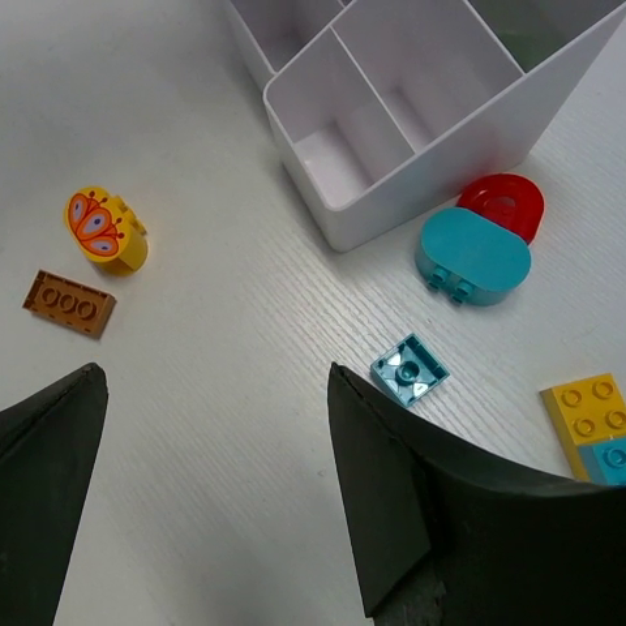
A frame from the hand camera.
### Which sits nearest the claw tips: the round yellow lego near (108, 231) or the small cyan lego near (410, 371)?
the small cyan lego

